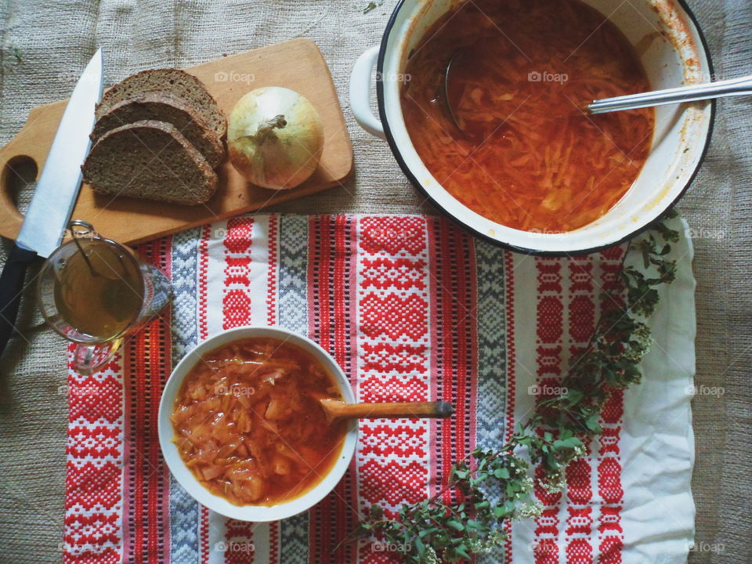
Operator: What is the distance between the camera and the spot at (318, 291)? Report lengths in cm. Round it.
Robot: From where the picture was taken, the spot at (318, 291) is about 68 centimetres away.
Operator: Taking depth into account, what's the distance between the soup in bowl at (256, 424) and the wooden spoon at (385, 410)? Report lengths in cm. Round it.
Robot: Measured point to point, the soup in bowl at (256, 424) and the wooden spoon at (385, 410) are 10 centimetres apart.
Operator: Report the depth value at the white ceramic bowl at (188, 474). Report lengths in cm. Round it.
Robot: The white ceramic bowl at (188, 474) is at a depth of 62 centimetres.
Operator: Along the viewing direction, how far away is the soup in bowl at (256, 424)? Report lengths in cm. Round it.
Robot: Relative to the camera, the soup in bowl at (256, 424) sits at a depth of 62 centimetres.
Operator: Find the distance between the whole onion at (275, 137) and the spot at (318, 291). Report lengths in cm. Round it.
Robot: The actual distance between the whole onion at (275, 137) and the spot at (318, 291) is close to 13 centimetres.
